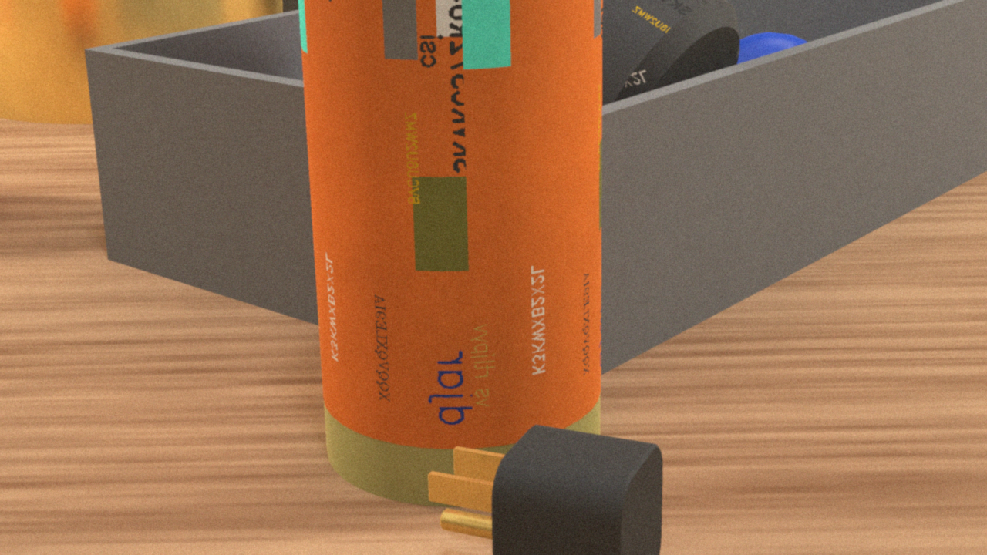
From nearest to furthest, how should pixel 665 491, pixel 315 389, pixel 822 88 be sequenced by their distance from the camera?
pixel 665 491
pixel 315 389
pixel 822 88

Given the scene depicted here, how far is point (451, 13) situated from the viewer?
31.0 centimetres

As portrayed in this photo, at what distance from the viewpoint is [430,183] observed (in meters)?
0.32

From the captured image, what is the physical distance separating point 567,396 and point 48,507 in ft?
0.41

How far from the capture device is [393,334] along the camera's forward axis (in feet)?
1.11

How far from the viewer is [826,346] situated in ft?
1.44

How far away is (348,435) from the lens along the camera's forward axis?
356 mm

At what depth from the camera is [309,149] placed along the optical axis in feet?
1.13

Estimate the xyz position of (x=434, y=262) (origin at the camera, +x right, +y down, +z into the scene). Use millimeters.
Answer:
(-13, -3, 328)

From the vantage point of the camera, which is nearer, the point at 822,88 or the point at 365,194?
the point at 365,194

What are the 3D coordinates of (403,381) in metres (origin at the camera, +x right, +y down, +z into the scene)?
(-0.021, 0.024, 0.340)

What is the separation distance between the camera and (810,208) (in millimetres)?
500

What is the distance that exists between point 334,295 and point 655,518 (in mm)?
92

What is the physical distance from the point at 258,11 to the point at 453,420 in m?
0.46

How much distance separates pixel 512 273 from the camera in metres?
0.33

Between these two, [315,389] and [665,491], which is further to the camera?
[315,389]

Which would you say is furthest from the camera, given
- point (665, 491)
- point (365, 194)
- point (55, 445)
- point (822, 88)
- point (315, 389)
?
point (822, 88)

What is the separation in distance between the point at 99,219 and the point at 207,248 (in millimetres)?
105

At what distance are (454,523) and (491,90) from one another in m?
0.09

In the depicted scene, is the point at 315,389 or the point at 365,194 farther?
the point at 315,389

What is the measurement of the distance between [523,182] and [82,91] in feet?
1.48

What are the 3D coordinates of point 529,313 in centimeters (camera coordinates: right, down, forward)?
(0.8, 0.8, 33.7)

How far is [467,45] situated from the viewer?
313mm
